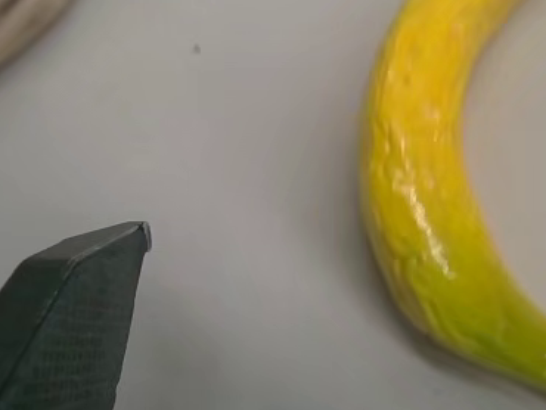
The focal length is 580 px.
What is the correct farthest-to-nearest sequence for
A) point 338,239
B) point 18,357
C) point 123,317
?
point 338,239 → point 123,317 → point 18,357

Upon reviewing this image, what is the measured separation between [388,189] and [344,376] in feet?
0.14

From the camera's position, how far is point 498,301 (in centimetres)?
10.6

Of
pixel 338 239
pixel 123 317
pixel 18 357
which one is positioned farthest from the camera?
pixel 338 239

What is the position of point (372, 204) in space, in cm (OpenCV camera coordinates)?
(2.0, 0.0, 11.5)

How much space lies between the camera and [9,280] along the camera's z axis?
7.3 cm

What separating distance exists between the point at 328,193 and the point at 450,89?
1.50 inches

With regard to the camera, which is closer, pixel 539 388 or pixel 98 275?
pixel 98 275

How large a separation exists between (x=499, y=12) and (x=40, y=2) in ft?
0.39

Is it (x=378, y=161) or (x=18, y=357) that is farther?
(x=378, y=161)

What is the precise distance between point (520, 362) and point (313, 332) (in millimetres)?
43

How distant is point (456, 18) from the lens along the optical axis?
0.12 m

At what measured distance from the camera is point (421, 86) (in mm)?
117

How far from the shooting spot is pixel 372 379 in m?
0.12

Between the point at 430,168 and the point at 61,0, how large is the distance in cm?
11.6

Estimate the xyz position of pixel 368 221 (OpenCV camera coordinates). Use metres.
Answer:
(0.019, 0.003, 0.117)

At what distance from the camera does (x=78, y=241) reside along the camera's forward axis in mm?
90

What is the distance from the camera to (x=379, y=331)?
126mm

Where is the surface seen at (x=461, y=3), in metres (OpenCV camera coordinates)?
(0.041, -0.044, 0.122)

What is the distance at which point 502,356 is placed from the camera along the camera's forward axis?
0.10 m

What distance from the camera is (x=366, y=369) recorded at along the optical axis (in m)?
0.12

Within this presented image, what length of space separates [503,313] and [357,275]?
3.5 cm

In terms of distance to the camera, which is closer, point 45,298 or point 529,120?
point 45,298
